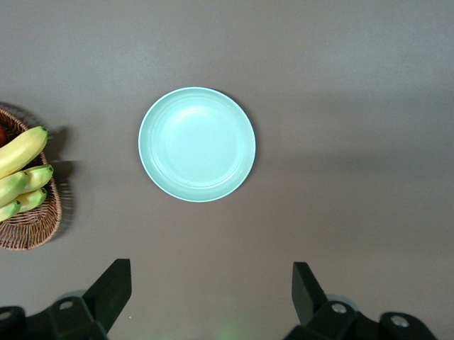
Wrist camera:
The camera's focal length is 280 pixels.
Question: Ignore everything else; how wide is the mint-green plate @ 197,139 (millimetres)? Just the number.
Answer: 198

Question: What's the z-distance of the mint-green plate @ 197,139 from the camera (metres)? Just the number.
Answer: 0.483

